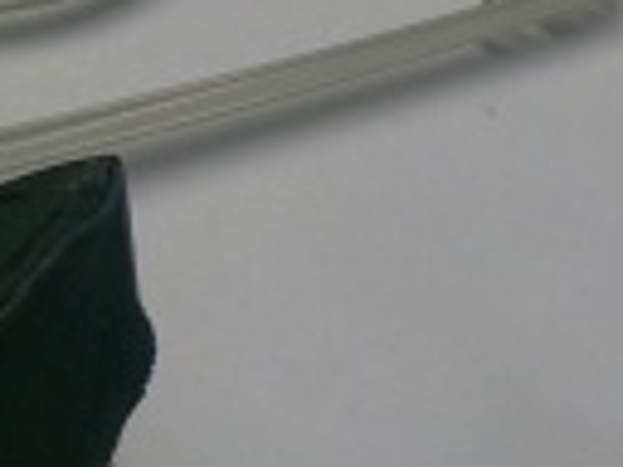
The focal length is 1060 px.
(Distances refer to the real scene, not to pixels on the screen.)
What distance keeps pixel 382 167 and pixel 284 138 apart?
0.024m

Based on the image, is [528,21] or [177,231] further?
[528,21]

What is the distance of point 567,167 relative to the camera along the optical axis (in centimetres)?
25.7

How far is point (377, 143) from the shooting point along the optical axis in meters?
0.253

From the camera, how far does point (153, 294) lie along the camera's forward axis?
212mm

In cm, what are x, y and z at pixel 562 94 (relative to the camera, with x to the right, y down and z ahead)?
(6.8, -3.7, 27.9)

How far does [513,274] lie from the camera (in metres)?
0.228

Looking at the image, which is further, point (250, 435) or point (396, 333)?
point (396, 333)

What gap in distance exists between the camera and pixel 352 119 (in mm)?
259

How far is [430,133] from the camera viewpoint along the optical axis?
259mm

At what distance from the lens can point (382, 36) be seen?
275 millimetres

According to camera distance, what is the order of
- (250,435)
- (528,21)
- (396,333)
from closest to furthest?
1. (250,435)
2. (396,333)
3. (528,21)

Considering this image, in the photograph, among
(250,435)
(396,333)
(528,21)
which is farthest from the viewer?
(528,21)

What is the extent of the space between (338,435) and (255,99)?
91 mm

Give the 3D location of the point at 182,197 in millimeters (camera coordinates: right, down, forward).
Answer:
(-26, -8, 232)

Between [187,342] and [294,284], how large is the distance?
0.084 ft

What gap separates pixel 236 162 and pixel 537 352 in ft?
0.260

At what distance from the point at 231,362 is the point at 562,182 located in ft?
0.319

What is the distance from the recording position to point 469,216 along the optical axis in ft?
0.787

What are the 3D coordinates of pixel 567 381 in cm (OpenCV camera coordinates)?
(5.1, 3.0, 20.9)

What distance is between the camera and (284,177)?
240 millimetres
